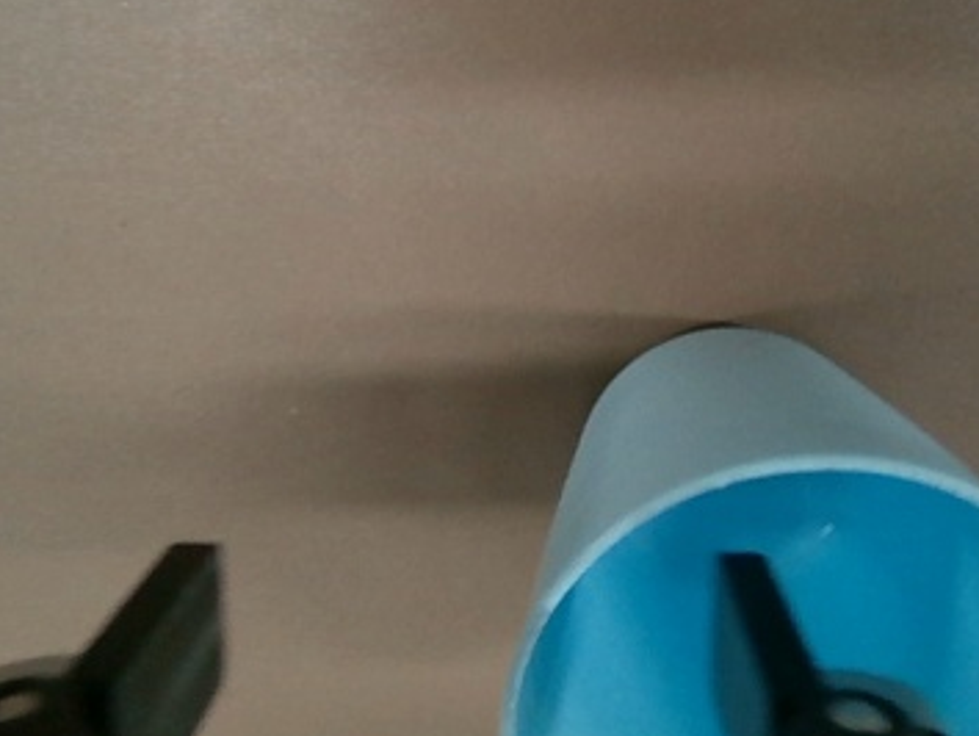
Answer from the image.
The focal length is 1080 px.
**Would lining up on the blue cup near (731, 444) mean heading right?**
yes

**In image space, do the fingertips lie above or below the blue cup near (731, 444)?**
below

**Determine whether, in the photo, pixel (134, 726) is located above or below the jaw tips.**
below

